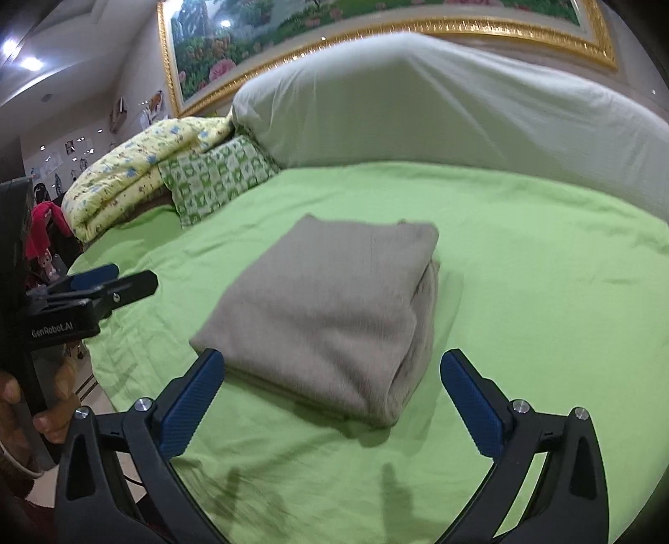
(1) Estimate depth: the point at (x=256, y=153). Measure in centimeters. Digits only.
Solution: 74.4
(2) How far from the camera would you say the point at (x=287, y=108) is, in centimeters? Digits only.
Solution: 61.9
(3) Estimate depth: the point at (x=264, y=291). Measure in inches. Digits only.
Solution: 10.2
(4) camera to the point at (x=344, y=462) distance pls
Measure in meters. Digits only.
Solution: 0.168
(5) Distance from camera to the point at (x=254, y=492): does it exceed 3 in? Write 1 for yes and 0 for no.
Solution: 1
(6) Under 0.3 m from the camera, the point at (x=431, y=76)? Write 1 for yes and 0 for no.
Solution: 0
